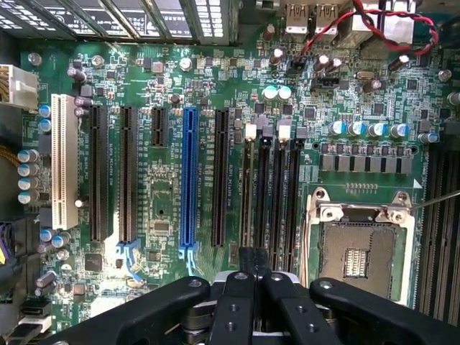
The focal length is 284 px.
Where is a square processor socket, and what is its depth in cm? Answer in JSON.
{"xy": [359, 252], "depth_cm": 19.2}
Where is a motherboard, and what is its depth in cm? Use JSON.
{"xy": [173, 87], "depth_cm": 18.6}
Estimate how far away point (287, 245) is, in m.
0.192
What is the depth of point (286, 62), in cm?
18.4
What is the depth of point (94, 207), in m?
0.183
